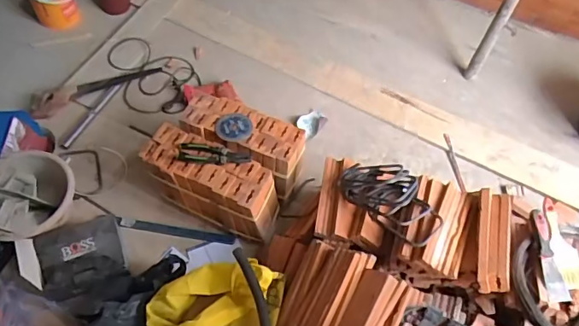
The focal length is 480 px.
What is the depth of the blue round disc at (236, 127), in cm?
132.5
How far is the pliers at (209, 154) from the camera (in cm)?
126.5
